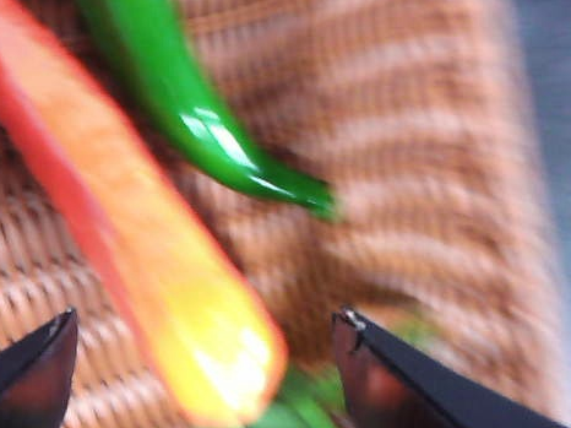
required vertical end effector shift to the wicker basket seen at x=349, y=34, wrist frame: Up: 63mm
